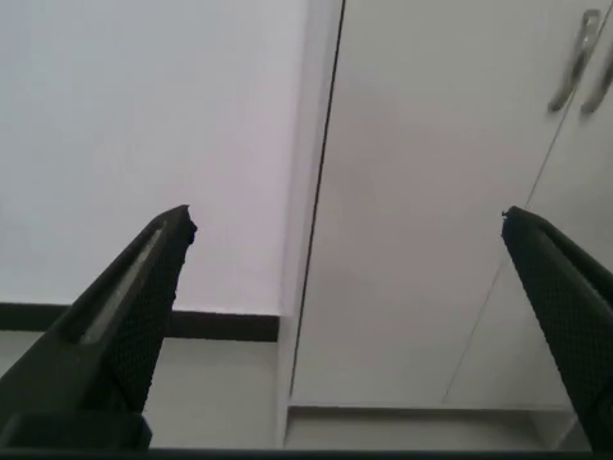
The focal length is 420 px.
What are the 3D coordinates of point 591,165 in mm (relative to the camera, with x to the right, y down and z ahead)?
(362, -82, 516)

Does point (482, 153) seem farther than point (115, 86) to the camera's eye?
No

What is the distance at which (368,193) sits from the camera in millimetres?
506

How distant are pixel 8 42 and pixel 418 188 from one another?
0.676 meters

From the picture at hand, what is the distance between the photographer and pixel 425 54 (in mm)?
432

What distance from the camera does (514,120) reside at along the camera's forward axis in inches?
18.86

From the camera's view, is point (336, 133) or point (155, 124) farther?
point (155, 124)

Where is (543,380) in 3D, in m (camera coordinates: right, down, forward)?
(0.437, 0.278, 0.748)

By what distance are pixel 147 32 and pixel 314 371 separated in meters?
0.608

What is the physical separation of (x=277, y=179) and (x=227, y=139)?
0.118m

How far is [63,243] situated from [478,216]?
770 millimetres

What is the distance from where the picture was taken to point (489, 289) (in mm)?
609

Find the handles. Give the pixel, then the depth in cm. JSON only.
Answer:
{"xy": [580, 60], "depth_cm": 44.9}

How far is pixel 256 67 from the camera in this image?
707 mm

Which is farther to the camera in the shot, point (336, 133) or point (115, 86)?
point (115, 86)

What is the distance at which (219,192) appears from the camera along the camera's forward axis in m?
0.805

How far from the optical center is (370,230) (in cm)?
53.4

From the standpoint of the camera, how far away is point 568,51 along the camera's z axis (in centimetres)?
44.5
